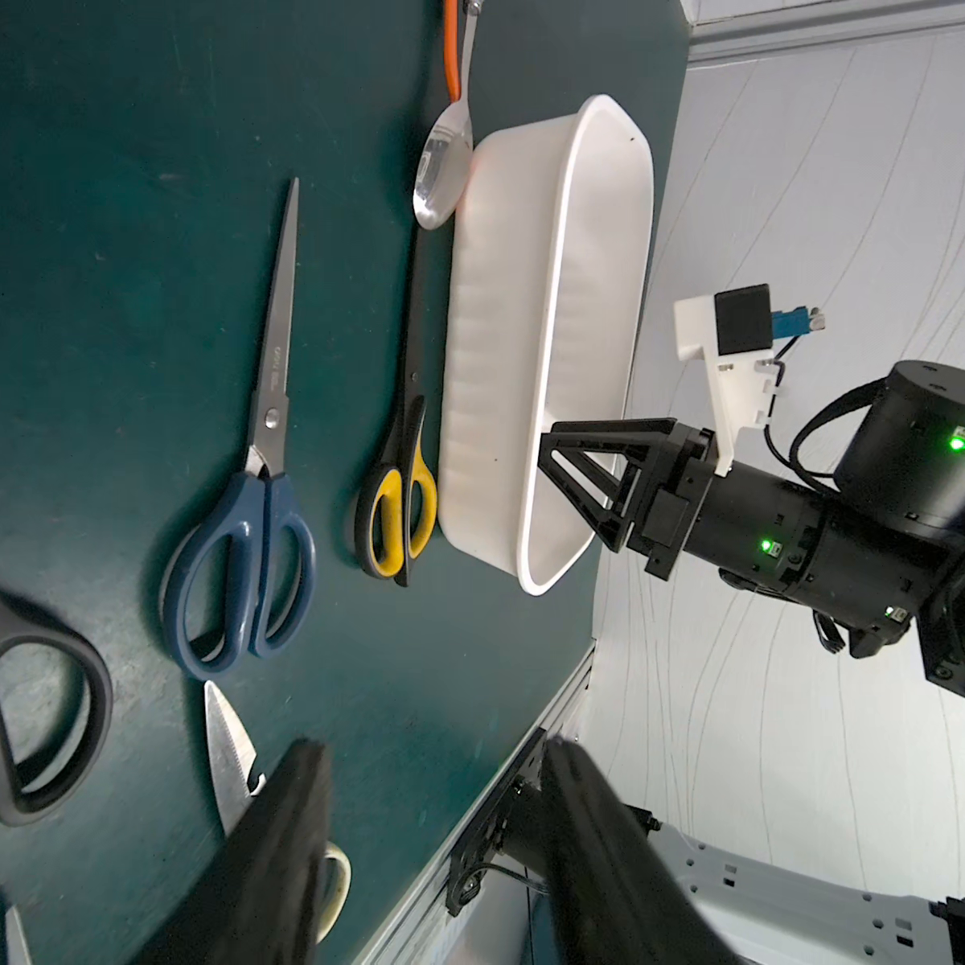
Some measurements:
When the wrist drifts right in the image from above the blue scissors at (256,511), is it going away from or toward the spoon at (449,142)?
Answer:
Toward
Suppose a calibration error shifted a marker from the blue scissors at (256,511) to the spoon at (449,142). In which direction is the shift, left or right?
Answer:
Right
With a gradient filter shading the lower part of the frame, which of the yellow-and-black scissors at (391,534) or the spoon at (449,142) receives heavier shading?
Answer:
The yellow-and-black scissors
